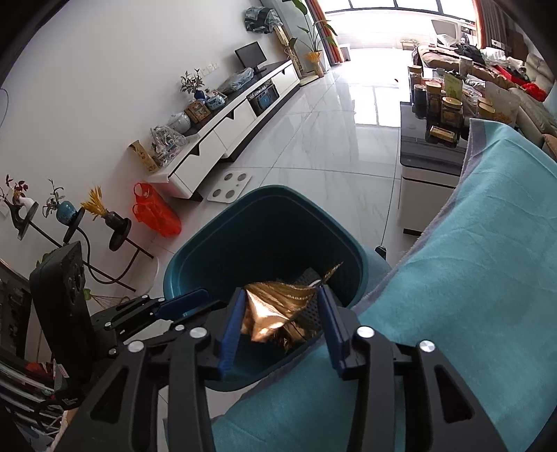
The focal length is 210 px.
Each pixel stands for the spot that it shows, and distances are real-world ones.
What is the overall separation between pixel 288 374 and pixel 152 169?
1.595 m

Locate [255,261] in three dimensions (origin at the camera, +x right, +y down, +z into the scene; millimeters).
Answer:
(-39, 32, 327)

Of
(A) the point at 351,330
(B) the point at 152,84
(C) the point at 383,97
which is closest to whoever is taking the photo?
(A) the point at 351,330

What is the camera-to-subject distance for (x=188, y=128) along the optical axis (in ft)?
4.494

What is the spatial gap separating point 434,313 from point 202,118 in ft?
5.833

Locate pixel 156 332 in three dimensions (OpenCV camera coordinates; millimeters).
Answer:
(-736, 543, 1031)

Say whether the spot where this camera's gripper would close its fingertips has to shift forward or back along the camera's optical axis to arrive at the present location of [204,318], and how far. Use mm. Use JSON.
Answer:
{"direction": "forward", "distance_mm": 25}

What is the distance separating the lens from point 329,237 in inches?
8.45

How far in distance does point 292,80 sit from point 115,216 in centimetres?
224.0

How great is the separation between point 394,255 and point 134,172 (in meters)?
1.683

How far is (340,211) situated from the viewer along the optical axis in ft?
3.341

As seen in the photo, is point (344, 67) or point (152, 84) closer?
point (152, 84)

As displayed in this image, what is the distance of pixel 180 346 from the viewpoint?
6.6cm

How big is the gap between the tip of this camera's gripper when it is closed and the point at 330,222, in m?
0.101

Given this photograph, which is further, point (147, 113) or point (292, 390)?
point (147, 113)

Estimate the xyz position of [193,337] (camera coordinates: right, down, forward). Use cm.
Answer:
(-3.4, 3.7, 7.2)

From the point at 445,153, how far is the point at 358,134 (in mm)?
932

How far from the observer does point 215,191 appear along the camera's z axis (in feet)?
4.822

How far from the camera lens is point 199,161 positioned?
4.466 feet

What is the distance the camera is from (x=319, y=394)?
0.084m

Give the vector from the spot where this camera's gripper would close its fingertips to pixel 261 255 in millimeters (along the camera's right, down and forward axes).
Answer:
(-30, -16, 194)

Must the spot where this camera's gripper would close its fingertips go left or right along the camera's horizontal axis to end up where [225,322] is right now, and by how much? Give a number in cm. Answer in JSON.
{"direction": "left", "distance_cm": 2.5}

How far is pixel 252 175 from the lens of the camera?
1411 millimetres

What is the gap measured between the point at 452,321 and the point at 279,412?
10.0 cm

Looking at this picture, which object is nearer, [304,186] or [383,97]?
[304,186]

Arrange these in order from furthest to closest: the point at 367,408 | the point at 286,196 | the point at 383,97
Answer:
the point at 383,97 → the point at 286,196 → the point at 367,408

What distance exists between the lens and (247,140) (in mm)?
1662
